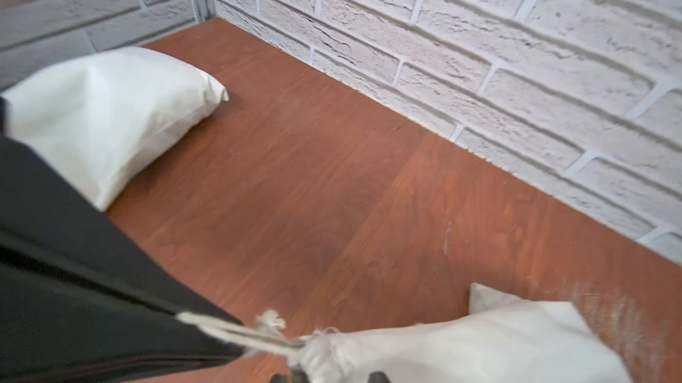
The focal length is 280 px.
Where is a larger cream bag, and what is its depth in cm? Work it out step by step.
Pixel: (103, 110)
Opposite edges: (70, 60), (157, 156)
Size in pixels = √((157 - 70)² + (156 - 60)²) = 130 px
True size ≈ 15.3 cm
Distance from the camera = focal length × true size / size in pixels = 280 × 15.3 / 130 = 33.0 cm
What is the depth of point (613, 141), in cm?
37.2
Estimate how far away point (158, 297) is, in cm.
7.2
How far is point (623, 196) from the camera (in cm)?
40.1
